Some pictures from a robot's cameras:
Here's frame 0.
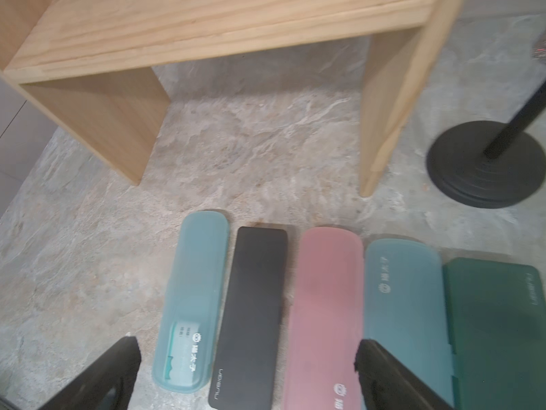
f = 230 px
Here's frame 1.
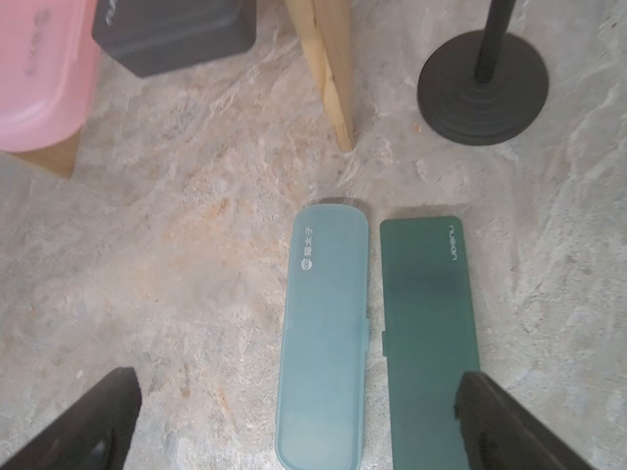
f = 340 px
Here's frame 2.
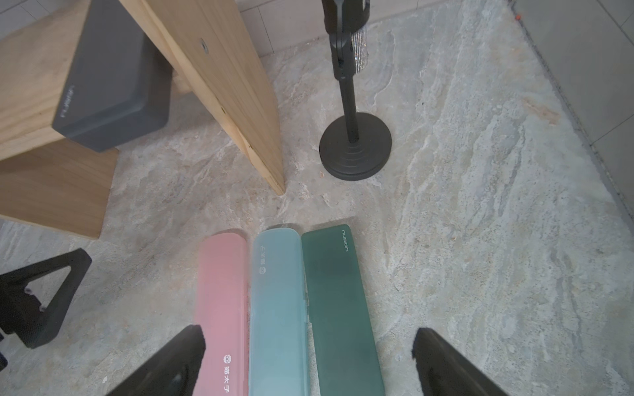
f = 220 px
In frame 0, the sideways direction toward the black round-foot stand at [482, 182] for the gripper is right.
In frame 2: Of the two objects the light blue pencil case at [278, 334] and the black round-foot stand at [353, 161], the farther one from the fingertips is the black round-foot stand.
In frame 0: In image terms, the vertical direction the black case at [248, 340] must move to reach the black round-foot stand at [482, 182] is up.
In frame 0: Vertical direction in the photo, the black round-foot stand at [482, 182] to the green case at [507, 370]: down.
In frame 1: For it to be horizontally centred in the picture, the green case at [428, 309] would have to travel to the left.
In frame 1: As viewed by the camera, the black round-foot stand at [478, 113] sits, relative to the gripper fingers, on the right.
